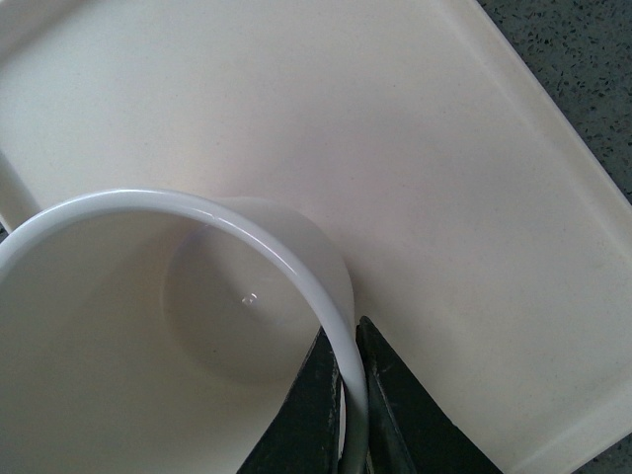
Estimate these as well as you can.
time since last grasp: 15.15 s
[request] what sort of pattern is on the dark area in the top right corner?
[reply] it's covered in small dark speckles.
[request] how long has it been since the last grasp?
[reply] it's been 15.15 s since the last grasp.
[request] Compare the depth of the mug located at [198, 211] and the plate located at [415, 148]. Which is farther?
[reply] The plate.
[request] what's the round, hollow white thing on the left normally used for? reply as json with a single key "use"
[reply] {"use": "holding drinks"}
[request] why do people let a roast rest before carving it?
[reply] resting helps the meat hold on to its juices when it's cut.
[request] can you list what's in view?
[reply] there's a white cup, a pale tray, dark gripper fingers and a grey surface underneath.
